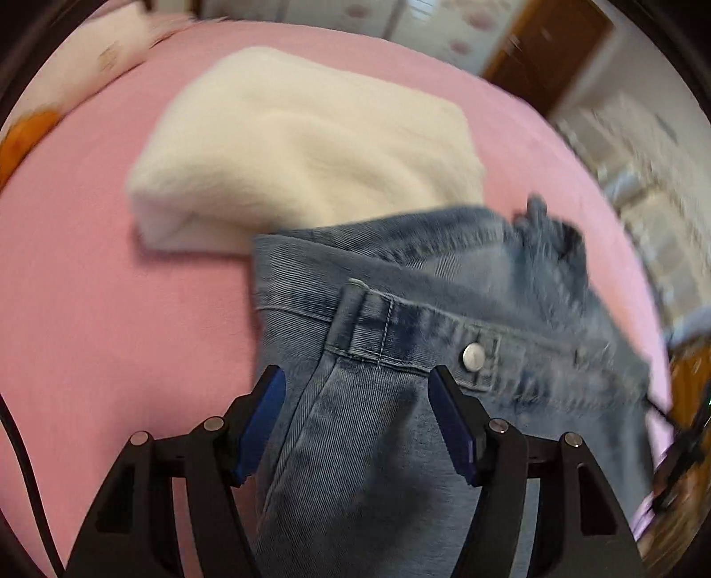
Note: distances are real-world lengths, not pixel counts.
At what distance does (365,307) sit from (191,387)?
0.113m

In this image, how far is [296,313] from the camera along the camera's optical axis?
14.2cm

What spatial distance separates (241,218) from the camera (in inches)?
5.63

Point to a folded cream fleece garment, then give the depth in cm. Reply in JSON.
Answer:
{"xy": [307, 147], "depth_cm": 15.7}

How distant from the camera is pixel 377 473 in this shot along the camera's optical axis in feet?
0.399

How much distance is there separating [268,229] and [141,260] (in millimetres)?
106

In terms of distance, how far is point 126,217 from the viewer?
162mm

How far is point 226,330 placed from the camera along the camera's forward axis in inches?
6.20

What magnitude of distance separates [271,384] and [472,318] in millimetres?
127

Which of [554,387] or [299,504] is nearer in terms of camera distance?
[299,504]

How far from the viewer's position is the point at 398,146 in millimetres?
179

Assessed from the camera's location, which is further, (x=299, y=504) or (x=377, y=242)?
(x=377, y=242)

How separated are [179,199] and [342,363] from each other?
126mm

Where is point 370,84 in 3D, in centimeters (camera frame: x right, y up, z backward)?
(1.6, 21.3, -20.6)

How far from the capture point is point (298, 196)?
14.6 cm

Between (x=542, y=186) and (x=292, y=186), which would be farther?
(x=542, y=186)

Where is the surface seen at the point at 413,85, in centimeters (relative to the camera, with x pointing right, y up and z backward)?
(12.2, 45.1, -42.8)

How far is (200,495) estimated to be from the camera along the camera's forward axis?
46 mm
